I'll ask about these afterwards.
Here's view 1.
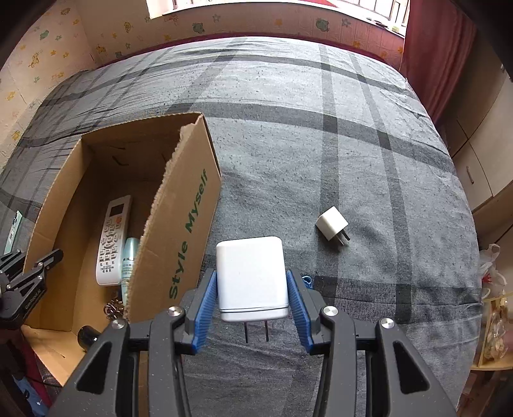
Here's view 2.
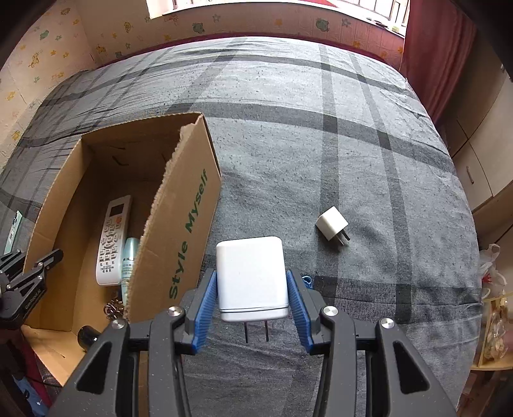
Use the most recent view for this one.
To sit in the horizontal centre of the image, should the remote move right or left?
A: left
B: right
B
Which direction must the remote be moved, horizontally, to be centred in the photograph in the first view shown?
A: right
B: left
A
